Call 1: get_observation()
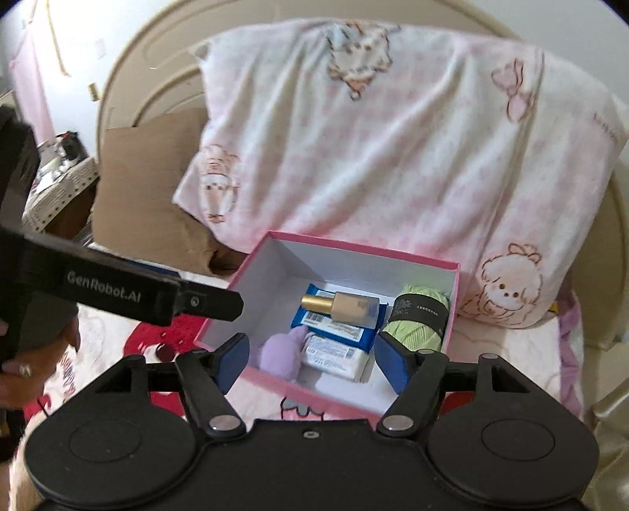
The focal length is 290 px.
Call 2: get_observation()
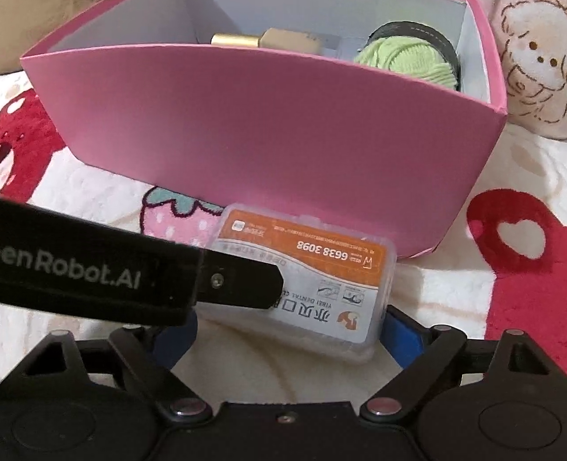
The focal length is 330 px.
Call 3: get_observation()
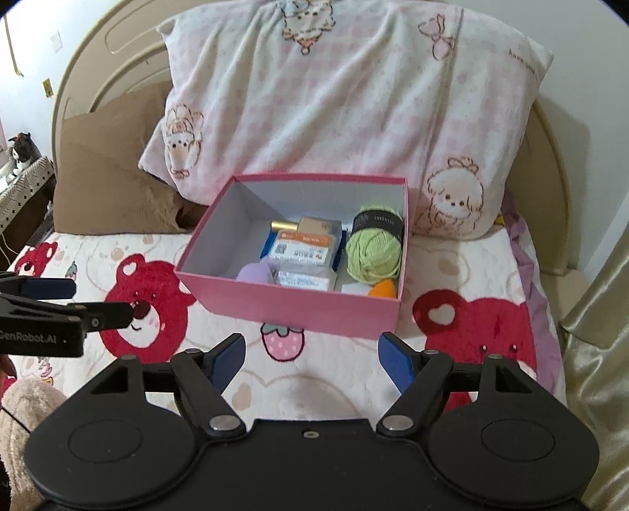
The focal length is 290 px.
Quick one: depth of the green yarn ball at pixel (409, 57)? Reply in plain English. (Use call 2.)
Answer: I'd say 172 mm.
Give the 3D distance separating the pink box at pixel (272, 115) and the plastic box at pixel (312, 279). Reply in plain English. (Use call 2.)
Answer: They're about 69 mm apart.
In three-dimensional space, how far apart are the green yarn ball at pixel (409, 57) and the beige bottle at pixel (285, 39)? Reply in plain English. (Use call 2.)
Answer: It comes to 106 mm.
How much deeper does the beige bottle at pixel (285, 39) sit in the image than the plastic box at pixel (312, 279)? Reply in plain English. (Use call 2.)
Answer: My estimate is 93 mm.
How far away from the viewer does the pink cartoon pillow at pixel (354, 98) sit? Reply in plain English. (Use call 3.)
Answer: Depth: 359 mm.
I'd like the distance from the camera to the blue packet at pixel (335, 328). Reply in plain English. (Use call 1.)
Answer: Looks like 405 mm.
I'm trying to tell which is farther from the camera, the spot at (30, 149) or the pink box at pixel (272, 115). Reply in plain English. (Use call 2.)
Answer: The spot at (30, 149) is more distant.
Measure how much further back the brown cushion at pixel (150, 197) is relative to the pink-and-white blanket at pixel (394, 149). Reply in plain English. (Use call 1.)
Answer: 244 mm more distance.
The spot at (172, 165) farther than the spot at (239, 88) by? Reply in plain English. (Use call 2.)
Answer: 65 mm more distance.
